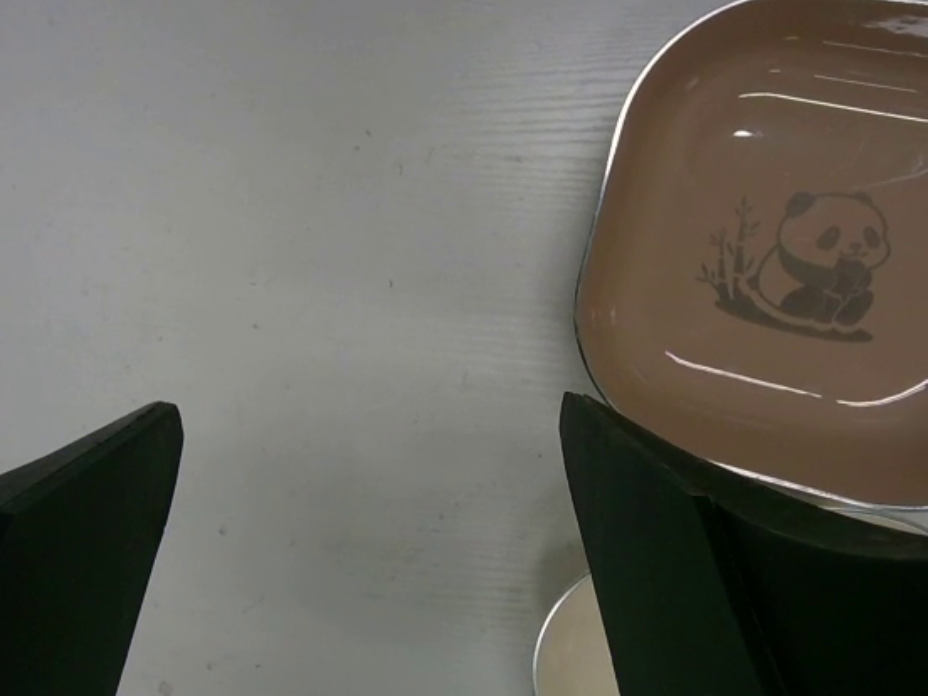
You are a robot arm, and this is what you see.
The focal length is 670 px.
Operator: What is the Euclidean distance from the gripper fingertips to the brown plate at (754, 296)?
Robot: The gap is 0.153 metres.
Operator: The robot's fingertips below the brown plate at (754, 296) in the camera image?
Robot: Yes.
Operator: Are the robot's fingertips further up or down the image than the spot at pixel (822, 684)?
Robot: In the image, the robot's fingertips appear further up.
